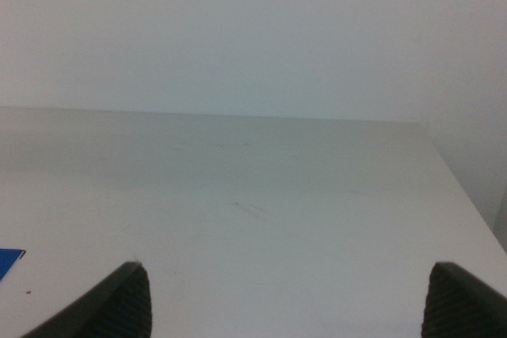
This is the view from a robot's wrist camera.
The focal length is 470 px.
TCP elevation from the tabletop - 150 millimetres
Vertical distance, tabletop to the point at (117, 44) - 94 millimetres
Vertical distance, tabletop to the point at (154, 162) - 0 millimetres
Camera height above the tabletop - 232 millimetres
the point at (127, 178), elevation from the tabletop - 0 millimetres
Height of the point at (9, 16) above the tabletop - 124 millimetres
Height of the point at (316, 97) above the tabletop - 33 millimetres
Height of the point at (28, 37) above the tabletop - 99 millimetres
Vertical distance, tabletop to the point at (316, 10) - 144 millimetres
